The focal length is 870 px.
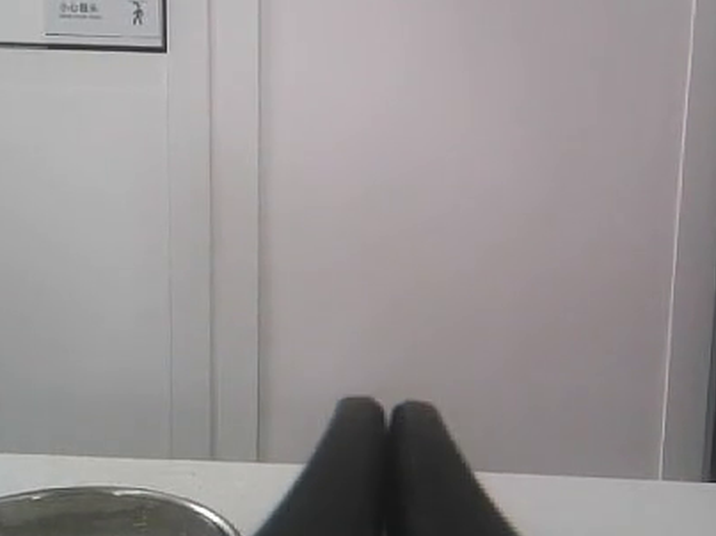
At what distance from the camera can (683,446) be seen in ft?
3.316

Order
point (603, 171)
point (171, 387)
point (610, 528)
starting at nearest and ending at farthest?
point (610, 528), point (603, 171), point (171, 387)

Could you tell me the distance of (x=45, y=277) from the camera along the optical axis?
1.068 metres

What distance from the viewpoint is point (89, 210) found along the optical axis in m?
1.045

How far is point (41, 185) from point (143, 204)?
0.123 m

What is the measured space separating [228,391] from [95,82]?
394 millimetres

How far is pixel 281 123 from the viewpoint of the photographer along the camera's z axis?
0.999 metres

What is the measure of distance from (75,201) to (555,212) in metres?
0.559

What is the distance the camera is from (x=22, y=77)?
1027 mm

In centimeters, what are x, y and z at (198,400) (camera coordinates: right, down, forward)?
(-19.2, 15.9, 107.3)

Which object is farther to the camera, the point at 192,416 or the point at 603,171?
the point at 192,416

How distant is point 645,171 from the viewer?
959 millimetres

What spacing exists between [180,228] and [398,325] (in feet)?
0.923

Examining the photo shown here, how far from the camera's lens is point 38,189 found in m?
1.049

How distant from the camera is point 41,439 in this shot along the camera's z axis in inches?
43.61

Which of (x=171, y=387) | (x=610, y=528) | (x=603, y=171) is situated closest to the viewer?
(x=610, y=528)

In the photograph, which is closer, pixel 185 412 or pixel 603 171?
pixel 603 171

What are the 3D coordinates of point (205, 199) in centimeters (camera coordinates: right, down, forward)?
(-17.8, -8.0, 102.6)

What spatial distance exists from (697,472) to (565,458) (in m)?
0.149

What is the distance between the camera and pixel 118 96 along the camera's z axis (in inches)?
40.06

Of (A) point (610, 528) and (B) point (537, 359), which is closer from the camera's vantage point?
(A) point (610, 528)

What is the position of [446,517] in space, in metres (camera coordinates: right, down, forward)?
(0.009, 0.024, 0.086)

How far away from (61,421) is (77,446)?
0.119ft
